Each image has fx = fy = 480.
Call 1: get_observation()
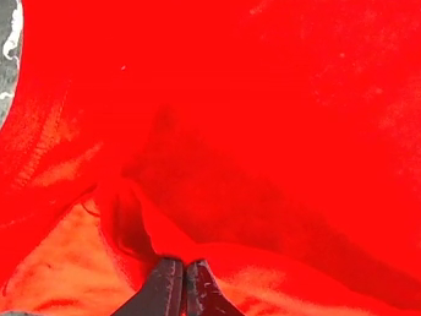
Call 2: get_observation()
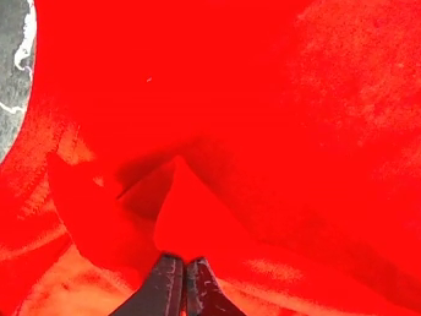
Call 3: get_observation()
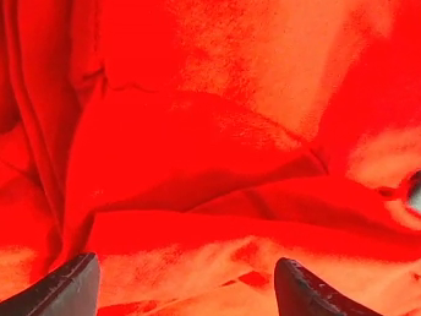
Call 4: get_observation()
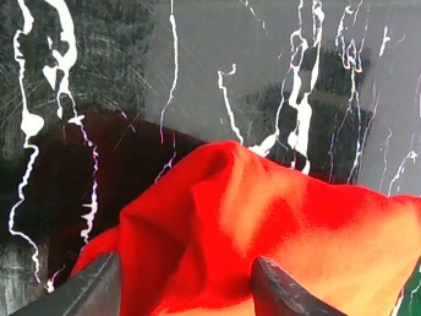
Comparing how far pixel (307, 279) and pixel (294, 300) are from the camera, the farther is pixel (307, 279).
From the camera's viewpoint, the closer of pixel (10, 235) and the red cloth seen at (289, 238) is pixel (10, 235).
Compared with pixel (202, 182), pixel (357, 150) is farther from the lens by 140 millimetres.
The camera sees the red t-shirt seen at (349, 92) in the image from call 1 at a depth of 237 millimetres.
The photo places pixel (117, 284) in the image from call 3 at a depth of 168 millimetres.
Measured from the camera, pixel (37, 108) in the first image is 229 millimetres away.
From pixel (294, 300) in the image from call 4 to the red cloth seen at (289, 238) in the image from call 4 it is 68 millimetres.
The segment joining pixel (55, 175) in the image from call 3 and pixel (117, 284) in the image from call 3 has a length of 50 millimetres.
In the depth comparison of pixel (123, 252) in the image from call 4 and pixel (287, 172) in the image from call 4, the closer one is pixel (123, 252) in the image from call 4.
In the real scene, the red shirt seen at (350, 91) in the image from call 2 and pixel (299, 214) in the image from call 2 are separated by 60 millimetres, point to point.
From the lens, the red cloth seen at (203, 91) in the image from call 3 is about 158 millimetres away.
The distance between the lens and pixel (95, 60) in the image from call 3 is 130 millimetres.
